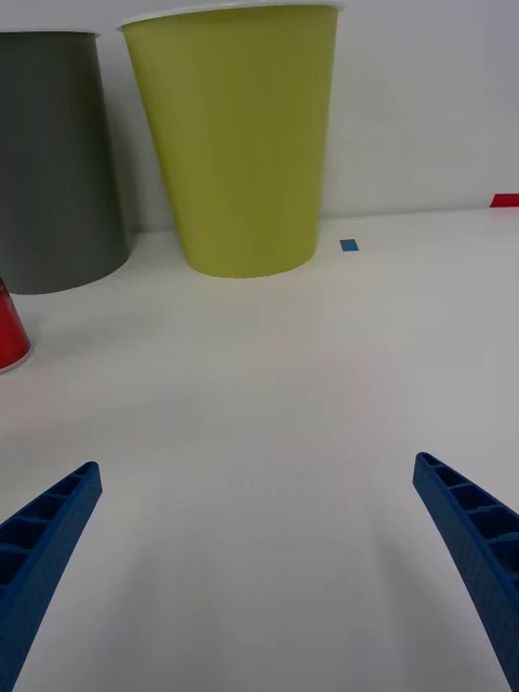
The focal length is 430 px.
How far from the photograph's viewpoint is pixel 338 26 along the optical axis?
1.575 feet

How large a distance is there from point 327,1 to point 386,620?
16.61 inches

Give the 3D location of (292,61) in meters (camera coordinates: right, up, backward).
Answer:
(0.028, 0.235, -0.346)

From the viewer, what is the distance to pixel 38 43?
1.150 ft

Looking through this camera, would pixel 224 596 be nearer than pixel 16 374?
Yes

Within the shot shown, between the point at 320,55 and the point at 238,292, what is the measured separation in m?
0.22

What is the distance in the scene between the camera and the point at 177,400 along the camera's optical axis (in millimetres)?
300

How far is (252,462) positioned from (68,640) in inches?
4.69

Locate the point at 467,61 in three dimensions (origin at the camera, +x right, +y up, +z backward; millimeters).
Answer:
(251, 342, -502)

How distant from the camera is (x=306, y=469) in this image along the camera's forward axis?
242mm

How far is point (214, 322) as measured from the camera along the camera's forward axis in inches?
15.17

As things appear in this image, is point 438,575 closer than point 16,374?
Yes

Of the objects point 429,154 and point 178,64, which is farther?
point 429,154

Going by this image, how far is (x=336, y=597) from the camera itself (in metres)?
0.18

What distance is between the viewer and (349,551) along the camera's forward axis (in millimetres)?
200

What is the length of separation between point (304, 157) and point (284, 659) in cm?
38.7

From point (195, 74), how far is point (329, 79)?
13.1 centimetres

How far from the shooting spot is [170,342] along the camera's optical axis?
36.2 centimetres

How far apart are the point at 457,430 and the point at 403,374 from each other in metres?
0.06

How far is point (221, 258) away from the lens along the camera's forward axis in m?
0.45

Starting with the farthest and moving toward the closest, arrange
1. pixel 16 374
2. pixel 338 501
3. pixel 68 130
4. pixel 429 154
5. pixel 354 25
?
pixel 429 154, pixel 354 25, pixel 68 130, pixel 16 374, pixel 338 501

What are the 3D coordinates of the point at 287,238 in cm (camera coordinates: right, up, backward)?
(3.0, 11.3, -44.2)

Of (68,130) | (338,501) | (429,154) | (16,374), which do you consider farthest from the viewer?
(429,154)
